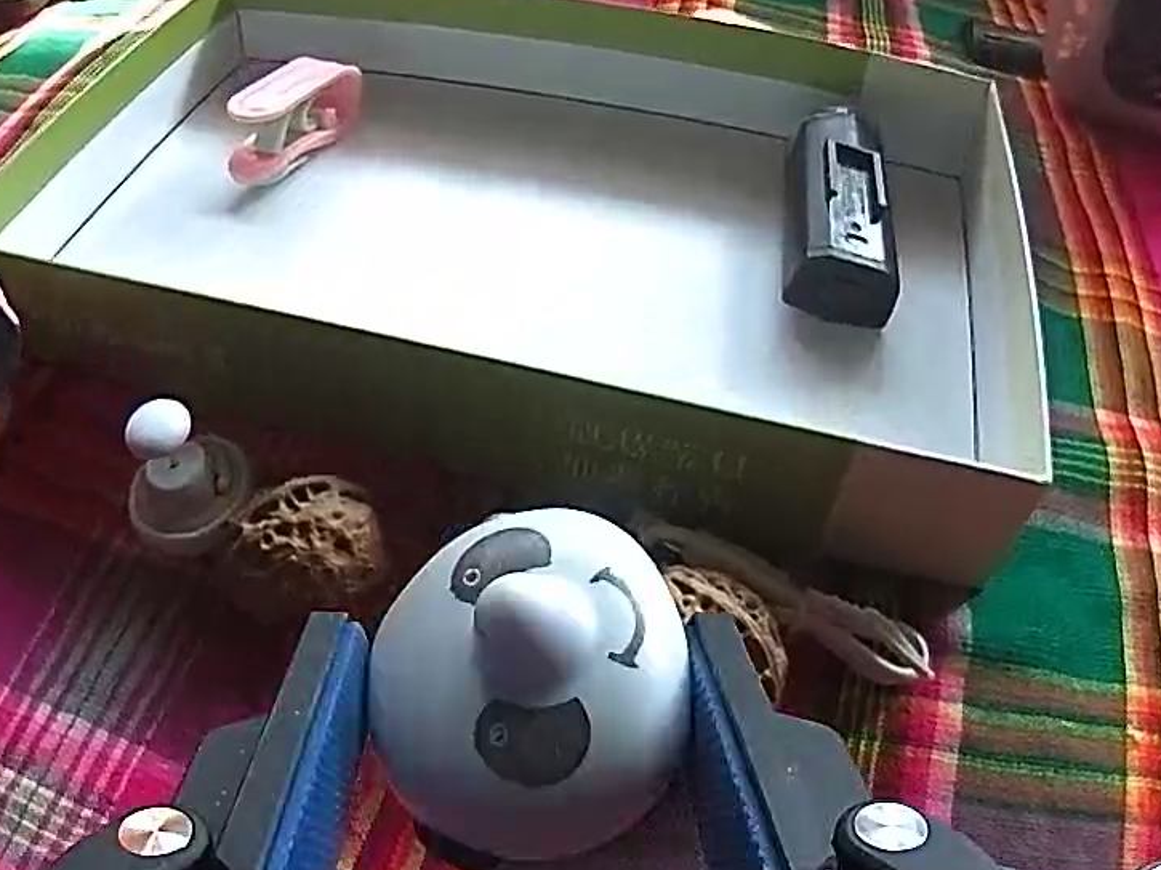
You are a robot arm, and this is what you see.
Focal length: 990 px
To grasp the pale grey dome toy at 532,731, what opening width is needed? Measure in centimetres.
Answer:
3.9 cm, roughly.
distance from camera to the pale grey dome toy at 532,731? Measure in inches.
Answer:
About 4.1 in from the camera.
